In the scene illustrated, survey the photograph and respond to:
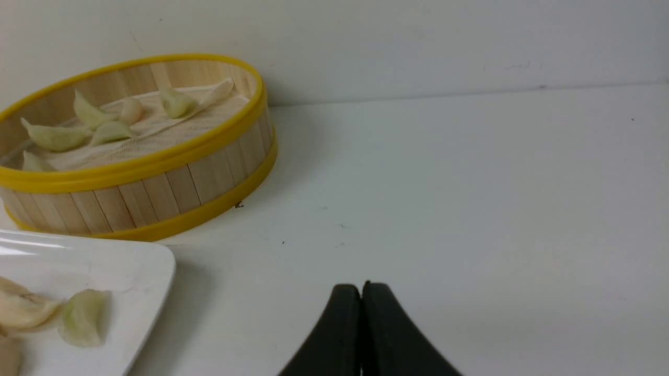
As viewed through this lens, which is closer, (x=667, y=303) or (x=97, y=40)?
(x=667, y=303)

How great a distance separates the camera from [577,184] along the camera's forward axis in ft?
1.256

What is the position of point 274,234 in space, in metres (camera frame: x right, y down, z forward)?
(-0.047, 0.033, 0.368)

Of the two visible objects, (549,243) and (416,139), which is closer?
(549,243)

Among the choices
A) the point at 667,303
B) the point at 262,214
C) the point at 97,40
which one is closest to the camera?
the point at 667,303

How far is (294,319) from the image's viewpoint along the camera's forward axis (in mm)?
298

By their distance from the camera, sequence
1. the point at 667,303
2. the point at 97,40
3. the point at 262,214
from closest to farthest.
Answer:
the point at 667,303 < the point at 262,214 < the point at 97,40

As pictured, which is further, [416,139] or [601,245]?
[416,139]

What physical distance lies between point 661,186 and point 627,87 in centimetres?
18.2

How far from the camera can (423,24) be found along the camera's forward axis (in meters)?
0.506

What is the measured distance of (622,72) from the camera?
0.519m

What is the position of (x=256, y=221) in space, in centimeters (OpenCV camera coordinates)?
(-6.3, 2.3, 38.4)

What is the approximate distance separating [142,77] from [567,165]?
454 millimetres

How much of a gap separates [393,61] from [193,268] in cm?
32.5

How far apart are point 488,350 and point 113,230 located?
11.39 inches

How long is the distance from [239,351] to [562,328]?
18.9 centimetres

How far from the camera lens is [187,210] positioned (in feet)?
1.261

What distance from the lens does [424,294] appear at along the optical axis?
0.306 meters

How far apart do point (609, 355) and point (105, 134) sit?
0.449 m

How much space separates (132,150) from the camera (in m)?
0.440

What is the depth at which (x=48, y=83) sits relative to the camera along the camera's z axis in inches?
23.17

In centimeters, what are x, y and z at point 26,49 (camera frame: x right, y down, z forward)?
(-36.5, -16.9, 56.2)

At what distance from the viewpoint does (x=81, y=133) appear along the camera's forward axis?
470mm
